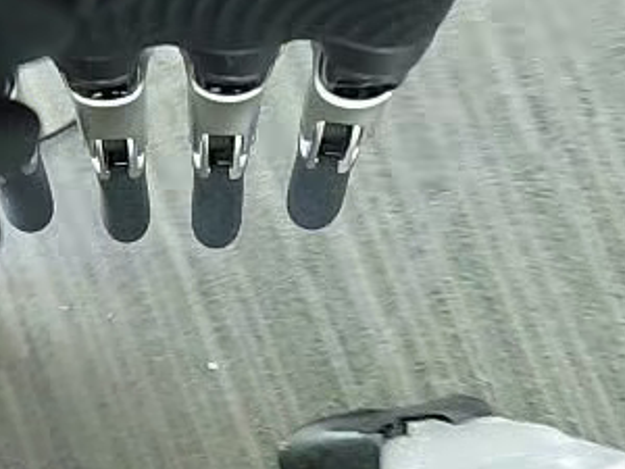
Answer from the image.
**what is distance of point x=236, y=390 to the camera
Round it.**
64 cm.

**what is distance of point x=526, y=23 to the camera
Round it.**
65 cm.

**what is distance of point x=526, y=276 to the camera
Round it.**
63 cm.

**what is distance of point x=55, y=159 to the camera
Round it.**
68 cm.

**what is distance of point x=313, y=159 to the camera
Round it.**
17 cm.

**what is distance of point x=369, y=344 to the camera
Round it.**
63 cm.

